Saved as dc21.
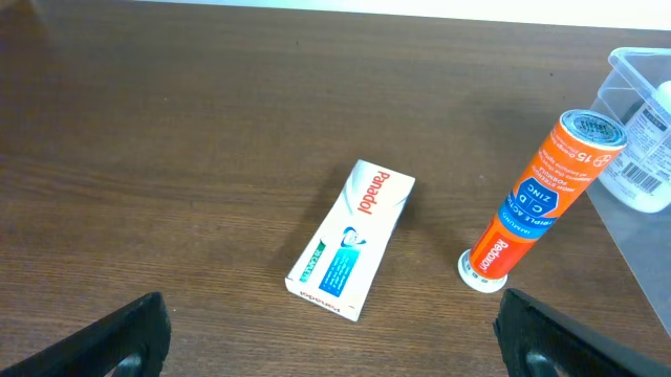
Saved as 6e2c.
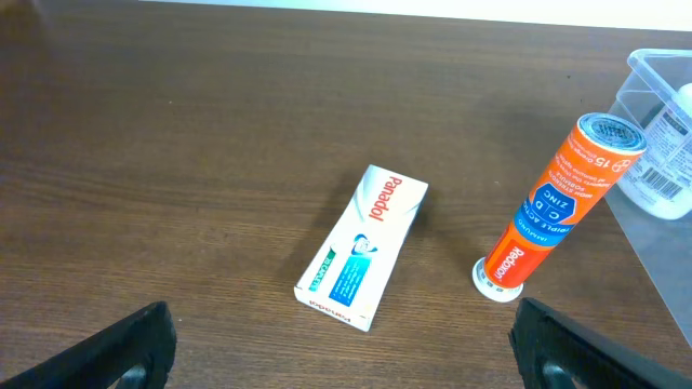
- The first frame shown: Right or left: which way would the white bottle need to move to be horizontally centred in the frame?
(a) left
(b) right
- a
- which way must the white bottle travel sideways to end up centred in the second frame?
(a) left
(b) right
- a
